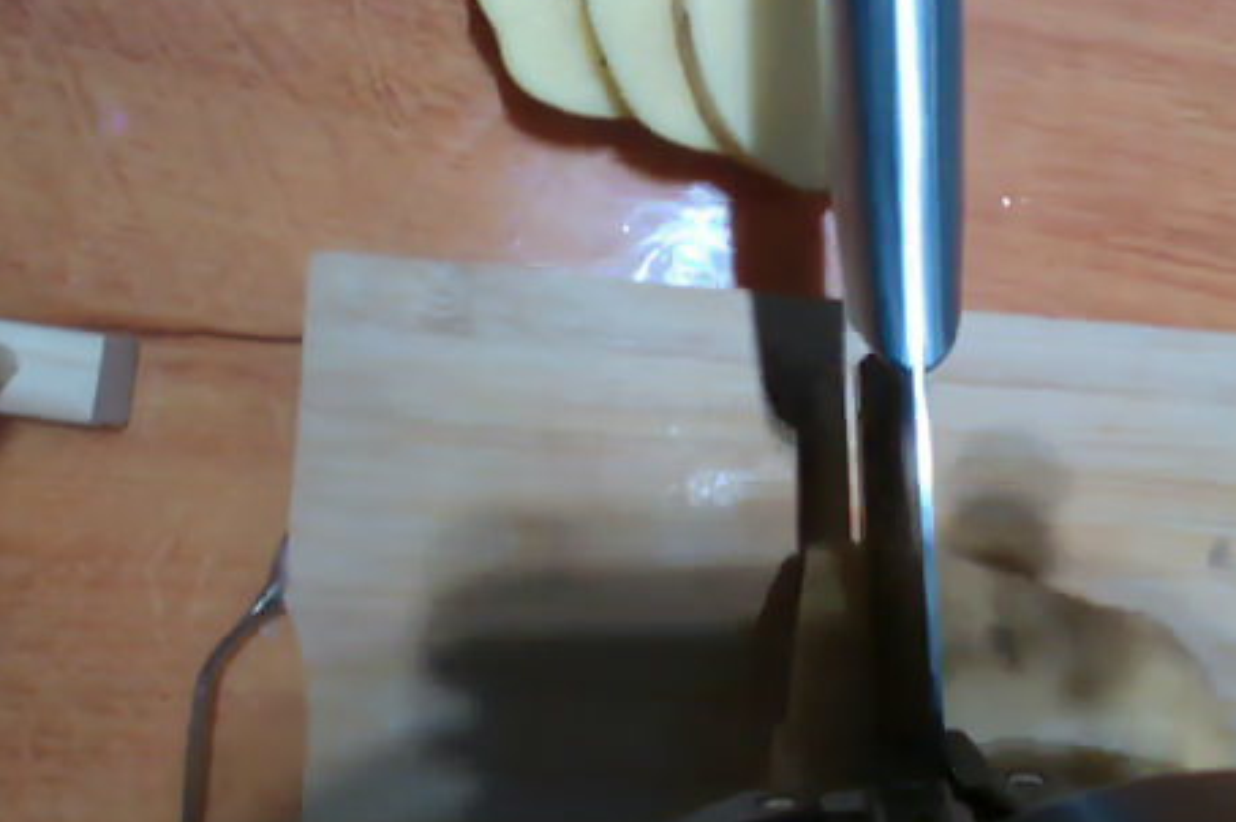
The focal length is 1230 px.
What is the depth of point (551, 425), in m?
0.271
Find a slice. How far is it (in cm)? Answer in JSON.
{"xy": [551, 55], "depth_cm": 26.2}
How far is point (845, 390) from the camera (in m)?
0.276
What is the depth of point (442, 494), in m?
0.269
